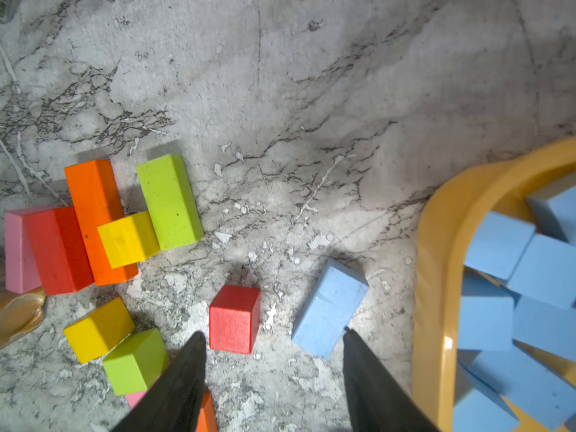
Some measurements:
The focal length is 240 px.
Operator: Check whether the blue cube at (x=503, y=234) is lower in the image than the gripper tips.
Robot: No.
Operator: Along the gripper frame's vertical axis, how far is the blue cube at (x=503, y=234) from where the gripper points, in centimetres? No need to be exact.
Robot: The up/down move of the end effector in its own frame that lines it up with the blue cube at (x=503, y=234) is 2 cm up.
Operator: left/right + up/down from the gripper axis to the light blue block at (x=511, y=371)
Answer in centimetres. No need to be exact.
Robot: Move the gripper 14 cm right and 6 cm down.
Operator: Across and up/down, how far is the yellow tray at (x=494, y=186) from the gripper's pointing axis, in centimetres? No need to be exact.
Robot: To line the gripper up with the yellow tray at (x=494, y=186) in its own frame, it should move 8 cm right and 5 cm up.
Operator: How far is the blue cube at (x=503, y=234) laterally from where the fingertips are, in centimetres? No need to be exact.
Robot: Something like 11 cm right.
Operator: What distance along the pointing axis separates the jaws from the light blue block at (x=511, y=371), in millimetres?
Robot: I'd say 27 mm.
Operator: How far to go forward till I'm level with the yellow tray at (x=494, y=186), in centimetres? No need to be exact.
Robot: 2 cm in the pointing direction.
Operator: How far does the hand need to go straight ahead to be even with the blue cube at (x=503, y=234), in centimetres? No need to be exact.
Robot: 4 cm ahead.
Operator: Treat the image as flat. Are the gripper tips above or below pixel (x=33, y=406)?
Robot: In the image, the gripper tips are above pixel (x=33, y=406).
